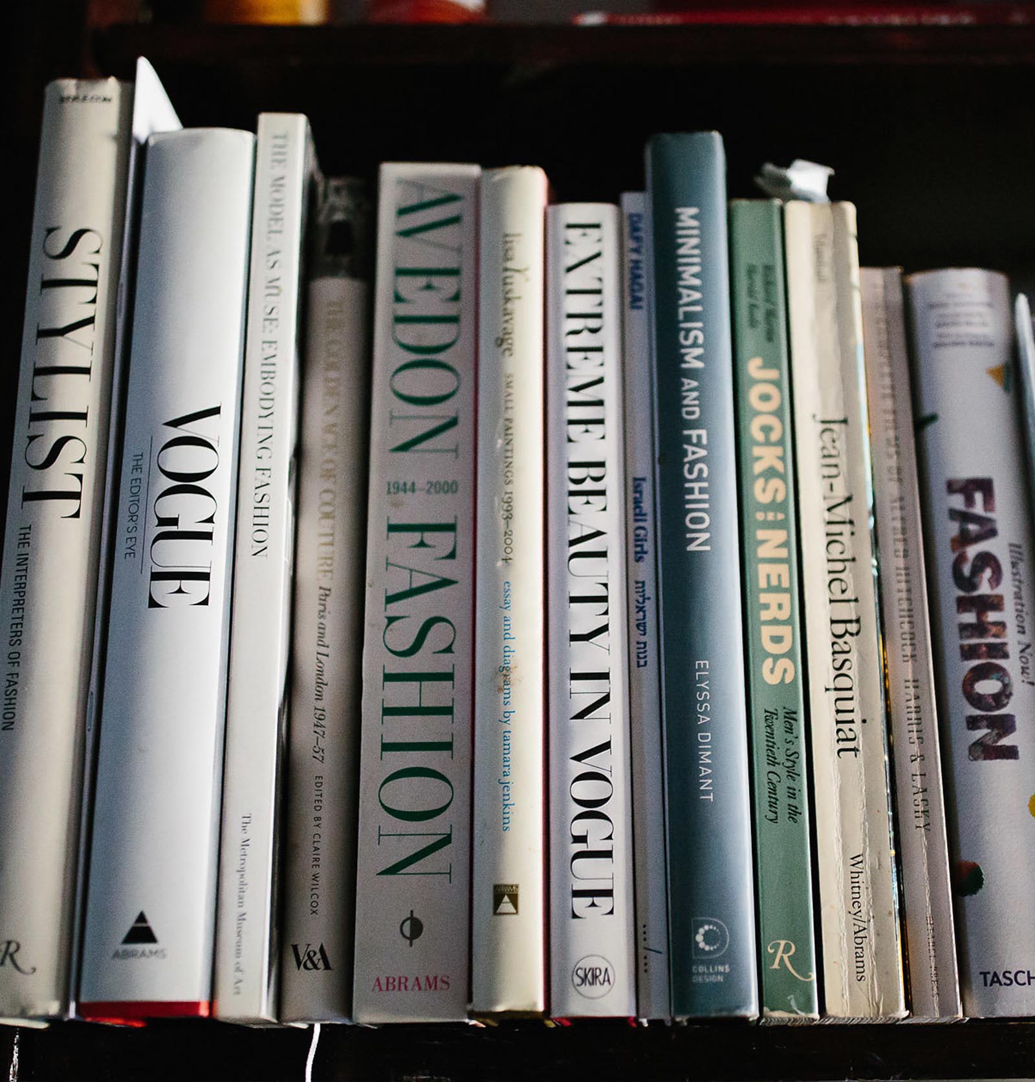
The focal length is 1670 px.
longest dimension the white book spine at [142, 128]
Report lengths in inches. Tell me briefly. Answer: Best guess, 13.4 in.
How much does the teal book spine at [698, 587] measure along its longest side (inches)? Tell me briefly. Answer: 11.9 in or so.
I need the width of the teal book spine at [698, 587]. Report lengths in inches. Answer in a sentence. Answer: I'd say 1.0 in.
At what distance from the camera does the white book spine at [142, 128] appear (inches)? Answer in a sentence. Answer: I'd estimate 24.0 in.
